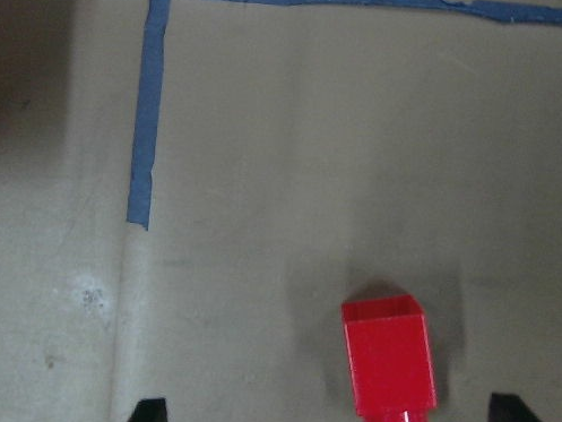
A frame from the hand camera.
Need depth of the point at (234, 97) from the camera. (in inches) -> around 8.9 in
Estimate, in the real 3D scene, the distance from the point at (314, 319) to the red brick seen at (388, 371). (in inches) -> around 1.7 in
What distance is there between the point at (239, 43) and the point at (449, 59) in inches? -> around 3.5 in
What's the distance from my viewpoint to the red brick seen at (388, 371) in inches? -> around 7.8 in
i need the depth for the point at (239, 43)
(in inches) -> around 8.9 in
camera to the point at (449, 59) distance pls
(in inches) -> around 8.6 in
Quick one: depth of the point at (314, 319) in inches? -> around 9.1 in
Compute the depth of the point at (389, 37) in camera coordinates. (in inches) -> around 8.7 in
